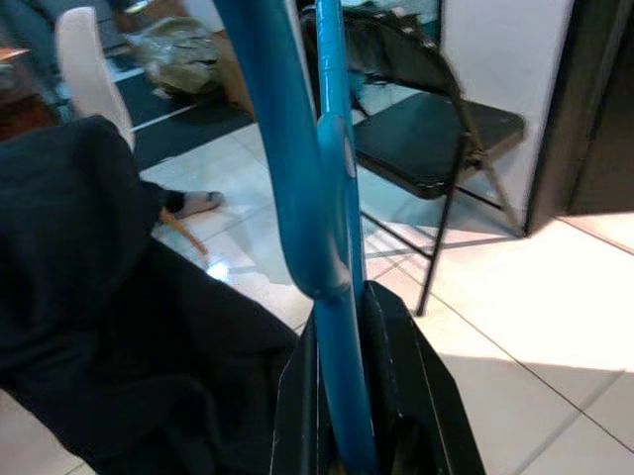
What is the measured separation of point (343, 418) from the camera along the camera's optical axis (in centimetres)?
6.5

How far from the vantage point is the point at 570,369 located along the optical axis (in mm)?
876

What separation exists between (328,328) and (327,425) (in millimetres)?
17

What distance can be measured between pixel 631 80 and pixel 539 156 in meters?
0.236

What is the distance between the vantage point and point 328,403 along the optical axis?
0.067 metres

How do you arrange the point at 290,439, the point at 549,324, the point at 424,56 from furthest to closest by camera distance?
the point at 549,324
the point at 424,56
the point at 290,439

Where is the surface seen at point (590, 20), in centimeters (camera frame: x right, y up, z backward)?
(56.2, 43.5, -81.7)

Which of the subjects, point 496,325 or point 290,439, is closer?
point 290,439

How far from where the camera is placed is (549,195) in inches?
43.64

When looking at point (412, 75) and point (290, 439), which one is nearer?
point (290, 439)

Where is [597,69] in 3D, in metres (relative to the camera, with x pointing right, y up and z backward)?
(0.627, 0.364, -0.888)

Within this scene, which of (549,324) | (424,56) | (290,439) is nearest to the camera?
(290,439)

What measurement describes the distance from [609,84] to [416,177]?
0.522m

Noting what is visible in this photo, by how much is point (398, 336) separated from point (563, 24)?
1.013m

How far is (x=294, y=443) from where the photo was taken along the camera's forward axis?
2.55 inches

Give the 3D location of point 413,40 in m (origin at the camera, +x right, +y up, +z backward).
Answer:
(0.166, 0.326, -0.673)

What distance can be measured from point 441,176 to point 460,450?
80.5 centimetres

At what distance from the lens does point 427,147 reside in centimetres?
89.5

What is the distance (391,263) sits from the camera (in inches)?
46.41

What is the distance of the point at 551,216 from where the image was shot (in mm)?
1176

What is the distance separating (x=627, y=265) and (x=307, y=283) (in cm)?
128.1

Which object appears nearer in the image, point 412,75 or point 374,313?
point 374,313

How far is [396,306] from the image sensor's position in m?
0.086
